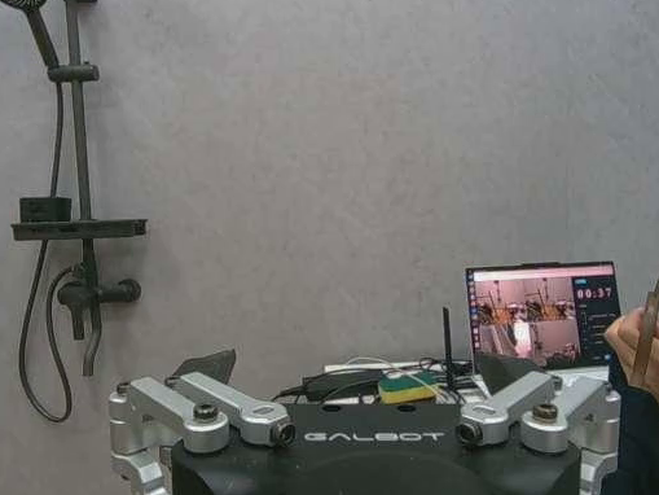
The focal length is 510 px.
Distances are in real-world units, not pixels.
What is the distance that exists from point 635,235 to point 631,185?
124 millimetres

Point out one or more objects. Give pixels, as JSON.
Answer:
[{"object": "garment", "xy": [632, 487]}]

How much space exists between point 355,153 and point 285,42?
31.1 centimetres

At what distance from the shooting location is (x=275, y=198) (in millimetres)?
1238

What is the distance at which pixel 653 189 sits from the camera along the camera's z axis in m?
1.243

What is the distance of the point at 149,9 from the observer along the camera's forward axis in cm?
118.6

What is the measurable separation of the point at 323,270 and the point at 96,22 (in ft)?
2.616

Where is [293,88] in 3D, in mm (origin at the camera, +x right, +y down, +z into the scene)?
(-86, -380, 1210)

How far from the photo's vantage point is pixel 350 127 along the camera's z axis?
1.221 meters

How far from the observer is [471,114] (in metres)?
1.220

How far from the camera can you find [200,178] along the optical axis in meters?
1.230

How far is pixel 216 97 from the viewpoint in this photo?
47.65 inches

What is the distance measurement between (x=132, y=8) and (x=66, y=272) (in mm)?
647

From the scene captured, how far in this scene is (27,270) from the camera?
49.13 inches

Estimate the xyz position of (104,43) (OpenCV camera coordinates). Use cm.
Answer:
(-53.3, -48.4, 119.4)
